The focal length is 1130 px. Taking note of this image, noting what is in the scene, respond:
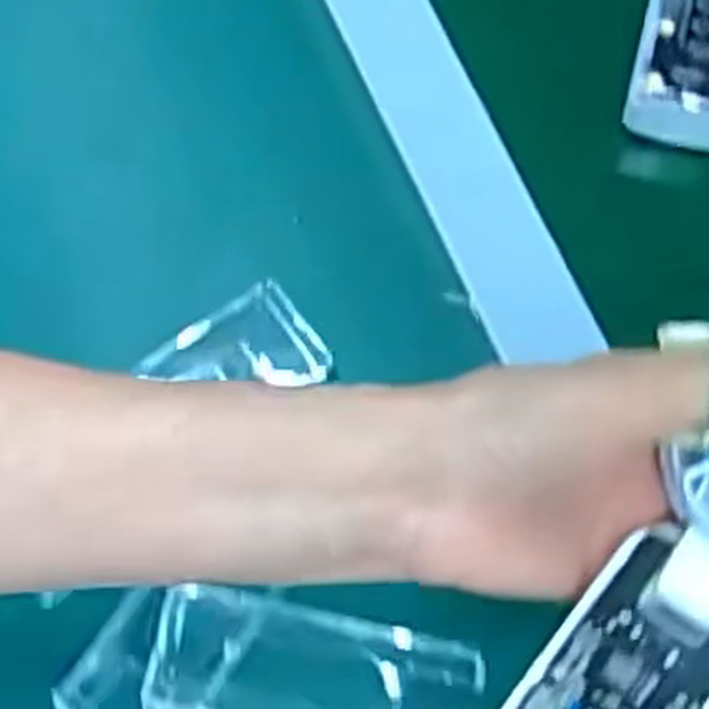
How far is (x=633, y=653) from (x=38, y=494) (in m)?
0.159

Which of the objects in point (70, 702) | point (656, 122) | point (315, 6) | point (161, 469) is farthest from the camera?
point (315, 6)

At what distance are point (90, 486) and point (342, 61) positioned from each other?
0.250m

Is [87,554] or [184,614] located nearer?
[87,554]

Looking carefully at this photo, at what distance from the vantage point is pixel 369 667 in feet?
1.252

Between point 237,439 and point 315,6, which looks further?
point 315,6

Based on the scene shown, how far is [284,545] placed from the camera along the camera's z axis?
0.946ft

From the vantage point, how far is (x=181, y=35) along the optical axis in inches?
20.40

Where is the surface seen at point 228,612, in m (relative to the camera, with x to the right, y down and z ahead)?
(-0.043, 0.089, 0.388)

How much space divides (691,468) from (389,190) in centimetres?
20.6

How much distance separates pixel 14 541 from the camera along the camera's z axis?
285 millimetres

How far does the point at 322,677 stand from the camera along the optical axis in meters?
0.382

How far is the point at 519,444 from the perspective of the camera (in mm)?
274

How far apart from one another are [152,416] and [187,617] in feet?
0.409

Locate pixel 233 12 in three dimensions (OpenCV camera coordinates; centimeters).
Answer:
(-5.3, -15.1, 50.9)

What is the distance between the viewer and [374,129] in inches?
18.02

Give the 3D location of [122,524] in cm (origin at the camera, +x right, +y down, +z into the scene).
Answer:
(-5.8, 4.3, 28.3)

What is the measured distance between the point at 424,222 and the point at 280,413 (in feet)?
0.577

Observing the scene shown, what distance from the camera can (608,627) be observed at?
0.985 feet

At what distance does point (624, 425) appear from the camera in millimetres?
272

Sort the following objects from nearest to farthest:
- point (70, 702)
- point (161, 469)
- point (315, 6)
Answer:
point (161, 469) < point (70, 702) < point (315, 6)

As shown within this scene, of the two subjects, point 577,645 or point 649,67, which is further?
point 649,67

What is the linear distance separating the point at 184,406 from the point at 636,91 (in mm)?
242
